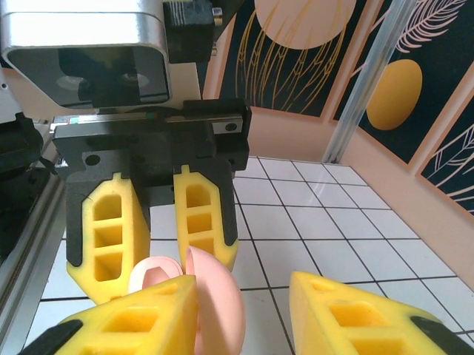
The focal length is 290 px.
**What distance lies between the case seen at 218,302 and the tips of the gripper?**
9 millimeters

